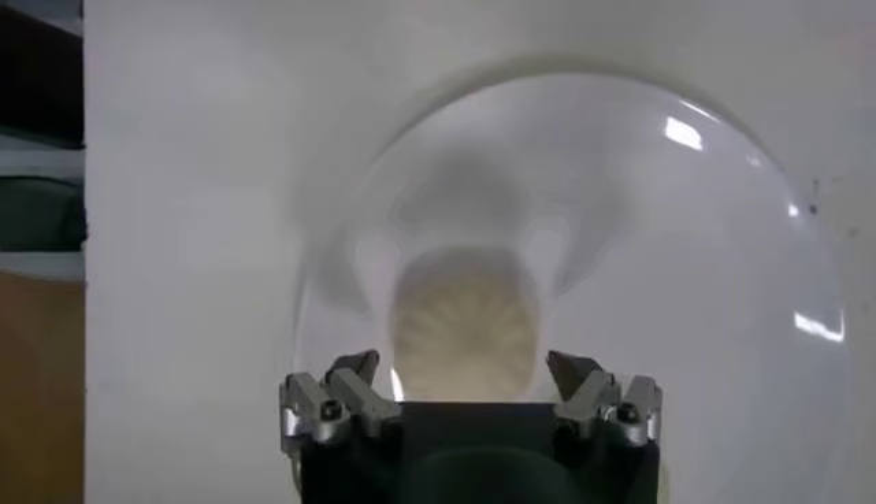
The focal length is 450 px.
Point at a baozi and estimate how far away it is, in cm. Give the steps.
Position in the image: (464, 321)
Edge pixels: (392, 336), (535, 336)
Span in pixels = 535 - 392 = 143 px
Real span ≈ 8.4 cm
Distance from the camera = focal length · real span / span in pixels = 450 · 8.4 / 143 = 26.4 cm
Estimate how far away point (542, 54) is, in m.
0.27
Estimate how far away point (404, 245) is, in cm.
25.5
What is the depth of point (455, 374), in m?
0.26
